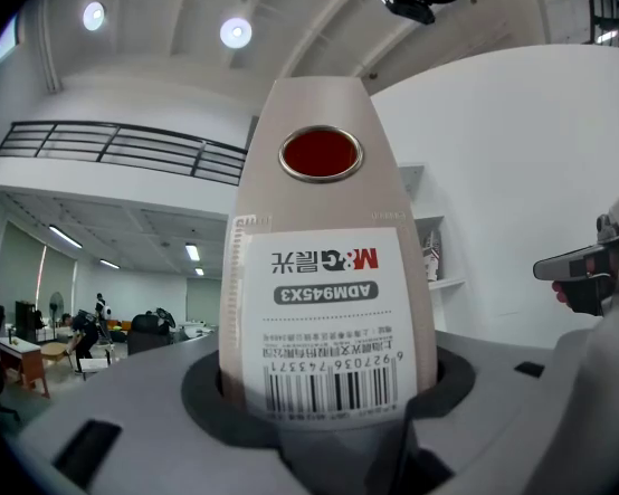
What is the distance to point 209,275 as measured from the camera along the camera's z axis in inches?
202.07

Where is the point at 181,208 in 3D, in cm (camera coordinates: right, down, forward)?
(-155.9, -45.4, 178.4)

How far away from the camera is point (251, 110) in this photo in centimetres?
295.9

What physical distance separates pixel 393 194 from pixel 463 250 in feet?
3.09

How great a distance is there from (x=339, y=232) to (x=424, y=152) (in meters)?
1.27

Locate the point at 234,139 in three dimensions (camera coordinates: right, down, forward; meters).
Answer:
(-1.443, -1.984, 2.689)

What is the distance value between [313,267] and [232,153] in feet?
10.23

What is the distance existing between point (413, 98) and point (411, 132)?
40.2cm

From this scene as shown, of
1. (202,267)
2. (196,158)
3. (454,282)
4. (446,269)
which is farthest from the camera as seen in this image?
(202,267)

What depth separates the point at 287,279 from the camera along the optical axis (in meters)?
0.07

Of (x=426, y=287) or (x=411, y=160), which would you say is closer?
(x=426, y=287)

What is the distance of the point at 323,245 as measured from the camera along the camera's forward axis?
2.97 inches

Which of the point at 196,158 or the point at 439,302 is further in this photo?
the point at 196,158

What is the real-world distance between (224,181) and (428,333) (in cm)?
279.3

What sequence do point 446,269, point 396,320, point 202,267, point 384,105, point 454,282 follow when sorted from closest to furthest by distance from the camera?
point 396,320 < point 454,282 < point 446,269 < point 384,105 < point 202,267

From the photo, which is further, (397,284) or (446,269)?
(446,269)

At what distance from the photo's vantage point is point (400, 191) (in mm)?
81

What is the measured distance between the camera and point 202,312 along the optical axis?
527.7cm

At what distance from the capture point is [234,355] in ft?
0.21

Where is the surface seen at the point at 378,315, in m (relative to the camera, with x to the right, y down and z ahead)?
(0.028, 0.029, 0.064)

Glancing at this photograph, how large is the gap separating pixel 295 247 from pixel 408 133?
1.48m

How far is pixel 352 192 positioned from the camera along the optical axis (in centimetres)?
8.3

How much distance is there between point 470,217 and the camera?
0.63 meters
